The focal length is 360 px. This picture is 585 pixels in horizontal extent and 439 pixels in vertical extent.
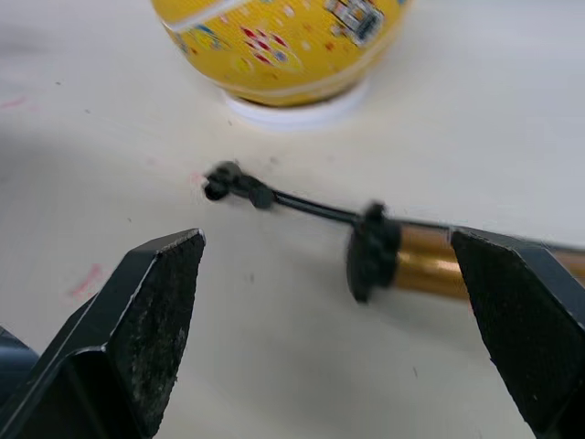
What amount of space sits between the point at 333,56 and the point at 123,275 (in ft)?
0.613

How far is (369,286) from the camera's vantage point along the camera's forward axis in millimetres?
152

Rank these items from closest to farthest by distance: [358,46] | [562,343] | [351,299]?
1. [562,343]
2. [351,299]
3. [358,46]

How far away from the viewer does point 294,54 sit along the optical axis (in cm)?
20.5

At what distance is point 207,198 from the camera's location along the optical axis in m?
0.232

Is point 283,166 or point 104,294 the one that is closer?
point 104,294

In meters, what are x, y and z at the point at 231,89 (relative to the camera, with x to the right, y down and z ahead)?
(-0.040, -0.084, 0.237)

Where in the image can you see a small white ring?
(294, 117)

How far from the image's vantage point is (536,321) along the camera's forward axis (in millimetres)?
67

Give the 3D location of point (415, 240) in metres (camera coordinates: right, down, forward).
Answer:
(0.054, 0.011, 0.156)

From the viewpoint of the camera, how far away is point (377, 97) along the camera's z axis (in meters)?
0.299

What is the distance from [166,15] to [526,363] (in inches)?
9.23

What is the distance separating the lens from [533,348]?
6.8cm

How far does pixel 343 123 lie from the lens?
0.282m

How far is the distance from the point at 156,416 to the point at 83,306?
0.027 metres

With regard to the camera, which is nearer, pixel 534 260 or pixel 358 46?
pixel 534 260

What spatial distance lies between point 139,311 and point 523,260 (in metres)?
0.075

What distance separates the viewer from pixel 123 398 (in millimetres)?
60
